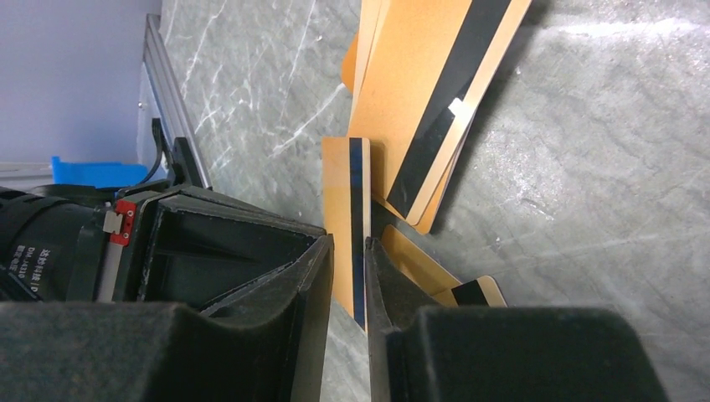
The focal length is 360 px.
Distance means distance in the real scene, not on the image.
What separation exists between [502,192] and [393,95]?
0.182 ft

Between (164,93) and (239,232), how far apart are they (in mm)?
355

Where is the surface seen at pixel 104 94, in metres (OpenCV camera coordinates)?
(-0.372, -0.152, 0.520)

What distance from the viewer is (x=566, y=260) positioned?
0.105m

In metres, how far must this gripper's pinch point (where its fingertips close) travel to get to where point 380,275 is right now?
0.051

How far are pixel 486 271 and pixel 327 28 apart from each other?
137 millimetres

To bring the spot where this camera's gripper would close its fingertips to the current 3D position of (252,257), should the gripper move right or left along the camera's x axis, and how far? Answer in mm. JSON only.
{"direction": "left", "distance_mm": 49}

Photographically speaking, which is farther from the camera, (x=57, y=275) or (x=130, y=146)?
(x=130, y=146)

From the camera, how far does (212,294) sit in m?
0.182

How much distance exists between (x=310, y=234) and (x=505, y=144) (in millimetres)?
109

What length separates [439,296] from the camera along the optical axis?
0.464 feet

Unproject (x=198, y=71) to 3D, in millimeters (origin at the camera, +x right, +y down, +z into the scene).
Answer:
(-154, -120, 341)

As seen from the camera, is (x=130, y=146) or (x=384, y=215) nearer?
(x=384, y=215)

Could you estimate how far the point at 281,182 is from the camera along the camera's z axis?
23.5 centimetres

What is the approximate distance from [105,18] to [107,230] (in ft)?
1.396

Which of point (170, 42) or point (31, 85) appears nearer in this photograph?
point (170, 42)

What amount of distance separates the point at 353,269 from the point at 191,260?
0.079 metres

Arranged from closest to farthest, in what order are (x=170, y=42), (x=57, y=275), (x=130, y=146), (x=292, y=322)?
(x=292, y=322) → (x=57, y=275) → (x=170, y=42) → (x=130, y=146)

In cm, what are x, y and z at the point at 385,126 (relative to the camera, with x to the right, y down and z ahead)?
(1.0, -2.9, 14.7)

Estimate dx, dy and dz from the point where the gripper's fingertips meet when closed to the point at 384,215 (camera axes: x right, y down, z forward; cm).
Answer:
(1.6, -1.1, 1.4)

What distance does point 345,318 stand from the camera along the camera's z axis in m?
0.195

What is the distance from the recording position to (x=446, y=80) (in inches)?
4.82

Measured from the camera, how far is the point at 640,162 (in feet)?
0.291

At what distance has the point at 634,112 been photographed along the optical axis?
8.9 cm

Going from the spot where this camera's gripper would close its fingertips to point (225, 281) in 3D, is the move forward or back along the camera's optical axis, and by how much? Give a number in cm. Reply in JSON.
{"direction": "forward", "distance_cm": 3.3}

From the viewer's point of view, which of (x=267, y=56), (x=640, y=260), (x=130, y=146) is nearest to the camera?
(x=640, y=260)

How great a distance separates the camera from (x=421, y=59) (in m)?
0.129
